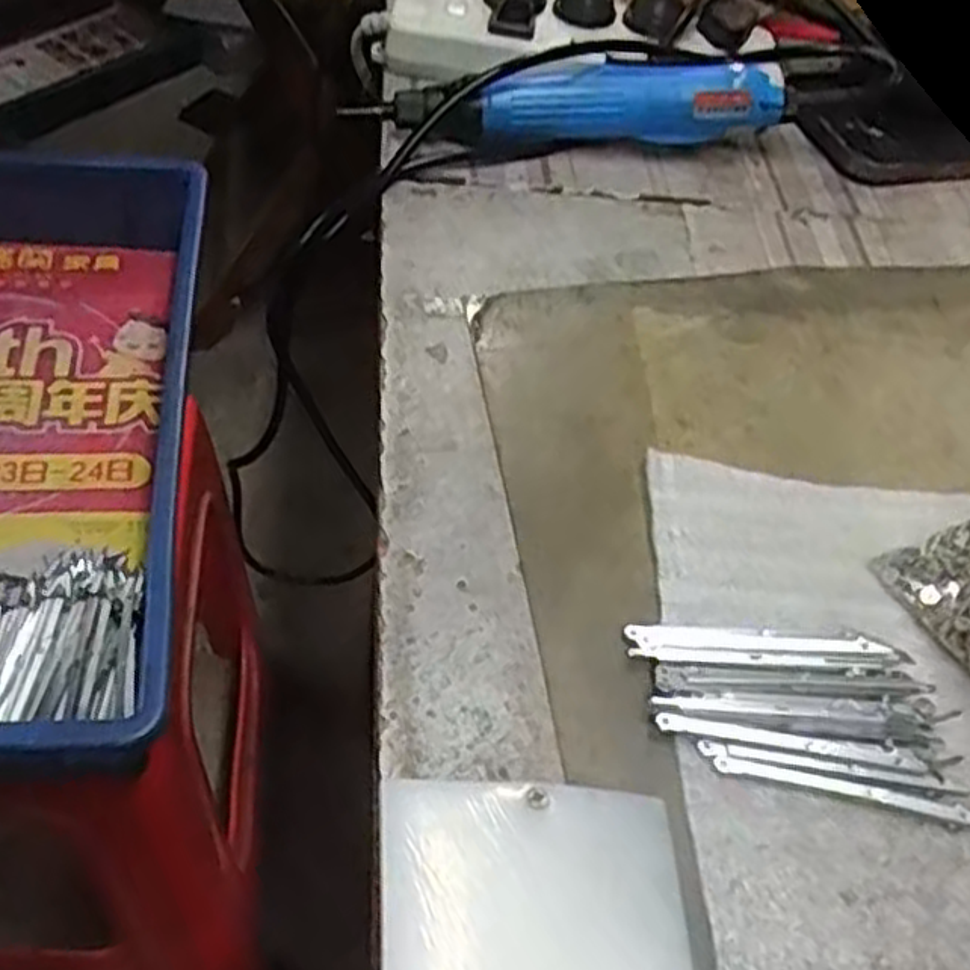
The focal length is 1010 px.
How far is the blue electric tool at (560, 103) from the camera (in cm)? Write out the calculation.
Opposite edges: (384, 109), (785, 103)
Real span across the view ≈ 21.4 cm
Span in the image = √((785 − 384)² + (109 − 103)²) = 401 px
Depth = focal length × real span ÷ span in the image = 1010 × 21.4 ÷ 401 = 53.9 cm
